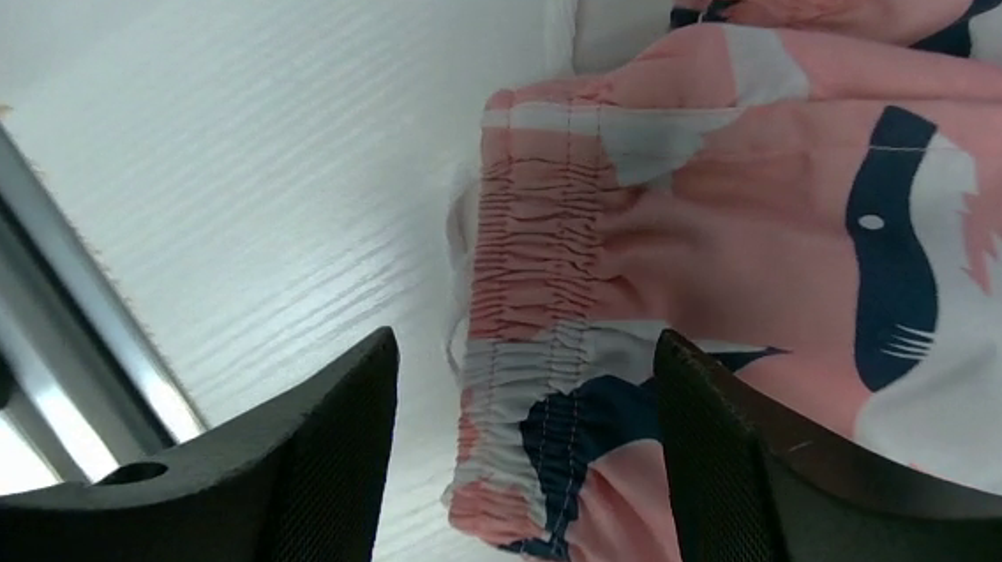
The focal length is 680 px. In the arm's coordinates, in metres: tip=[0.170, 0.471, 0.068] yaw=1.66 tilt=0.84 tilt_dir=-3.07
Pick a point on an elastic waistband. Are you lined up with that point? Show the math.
Elastic waistband: at (553, 330)
Going straight down, the gripper lands at: (506, 367)
Offset right in the image ≈ 0.012 m
Offset up in the image ≈ 0.010 m
Image right, in the arm's axes = (cos(yaw), sin(yaw)) = (cos(1.66), sin(1.66)) = (-0.089, 0.996)
Image up, in the arm's axes = (-sin(yaw), cos(yaw)) = (-0.996, -0.089)
Move = offset right × image right + offset up × image up = 0.012 × (-0.089, 0.996) + 0.010 × (-0.996, -0.089) = (-0.011, 0.011) m
Target = tip + move = (0.170, 0.471) + (-0.011, 0.011) = (0.159, 0.482) m
Length of the move = √((-0.011)² + 0.011²) = 0.016 m
Lined up (within 0.02 m)? 0.016 < 0.02, so yes
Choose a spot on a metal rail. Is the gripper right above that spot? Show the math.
Metal rail: at (25, 330)
Going straight down, the gripper lands at: (506, 367)
Offset right in the image ≈ -0.148 m
Offset up in the image ≈ 0.009 m
Image right, in the arm's axes = (cos(yaw), sin(yaw)) = (cos(1.66), sin(1.66)) = (-0.089, 0.996)
Image up, in the arm's axes = (-sin(yaw), cos(yaw)) = (-0.996, -0.089)
Move = offset right × image right + offset up × image up = -0.148 × (-0.089, 0.996) + 0.009 × (-0.996, -0.089) = (0.004, -0.148) m
Target = tip + move = (0.170, 0.471) + (0.004, -0.148) = (0.174, 0.323) m
Length of the move = √(0.004² + (-0.148)²) = 0.148 m
Lined up (within 0.02 m)? 0.148 ≥ 0.02, so no
